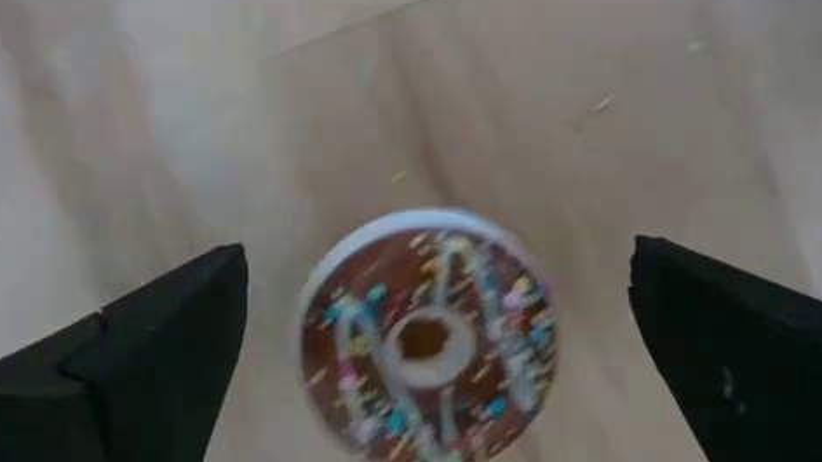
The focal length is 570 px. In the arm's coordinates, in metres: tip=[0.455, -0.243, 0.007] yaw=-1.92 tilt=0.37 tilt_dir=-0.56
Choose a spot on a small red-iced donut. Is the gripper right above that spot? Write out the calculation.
Small red-iced donut: pixel (425, 330)
Going straight down, the gripper lands at: (434, 253)
Gap right in the image ≈ -0.003 m
Gap up in the image ≈ -0.013 m
Image right, in the arm's axes = (cos(yaw), sin(yaw)) = (cos(-1.92), sin(-1.92)) = (-0.342, -0.940)
Image up, in the arm's axes = (-sin(yaw), cos(yaw)) = (0.940, -0.342)
Move = gap right × image right + gap up × image up = -0.003 × (-0.342, -0.940) + (-0.013) × (0.940, -0.342) = (-0.011, 0.007) m
Target = tip + move = (0.455, -0.243) + (-0.011, 0.007) = (0.444, -0.236) m
Distance to move = √((-0.011)² + 0.007²) = 0.013 m
Lined up (within 0.02 m)? 0.013 < 0.02, so yes
